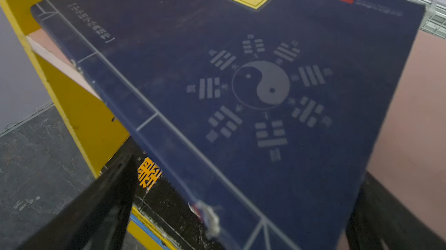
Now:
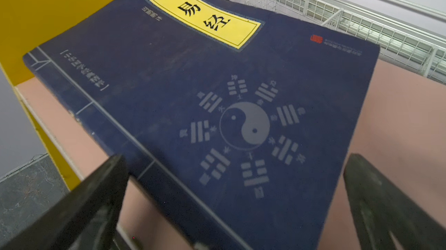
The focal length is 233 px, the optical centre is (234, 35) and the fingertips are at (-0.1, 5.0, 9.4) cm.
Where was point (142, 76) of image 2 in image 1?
[151, 32]
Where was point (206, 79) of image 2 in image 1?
[219, 38]
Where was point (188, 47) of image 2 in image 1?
[202, 6]
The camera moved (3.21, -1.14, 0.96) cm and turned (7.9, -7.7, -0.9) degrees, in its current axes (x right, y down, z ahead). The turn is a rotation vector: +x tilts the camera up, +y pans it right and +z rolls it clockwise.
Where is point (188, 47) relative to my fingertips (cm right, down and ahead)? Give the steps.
Match in image 1: (202, 6)
Lens distortion: small
Without the rotation = (202, 6) rotated by (-7.9, 7.7, 0.9) degrees = (234, 38)
Disparity in x = 234 - 188 = 46 px
Pixels from centre = 234 - 234 = 0 px
Depth = (focal length × move right - pixels from centre × move ahead) / disparity = (233 × 3.21 - 0 × 0.96) / 46 = (747.93 - 0) / 46 = 747.93 / 46 = 16.3 cm
Right of the camera = (x - centre x) × depth / focal length = (188 - 234) × 16.3 / 233 = -3.2 cm
Down from the camera = (y - centre y) × depth / focal length = (47 - 35) × 16.3 / 233 = 0.8 cm
Offset = (right, down, depth) - fingertips = (-3.2, 0.8, 16.3) - (-0.1, 5.0, 9.4) = (-3.1, -4.2, 6.9) cm
Would closing now pinch that exact spot? no
